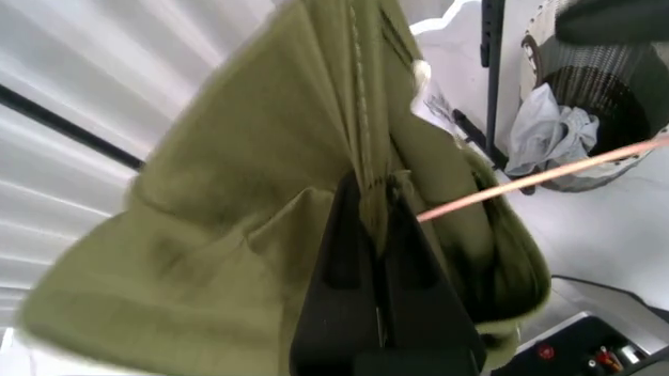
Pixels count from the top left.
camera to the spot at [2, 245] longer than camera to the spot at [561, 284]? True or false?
true
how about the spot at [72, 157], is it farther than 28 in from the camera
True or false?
true
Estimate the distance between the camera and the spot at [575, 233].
40 in
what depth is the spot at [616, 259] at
38 in
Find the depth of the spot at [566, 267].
39 in
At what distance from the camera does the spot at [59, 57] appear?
38 in
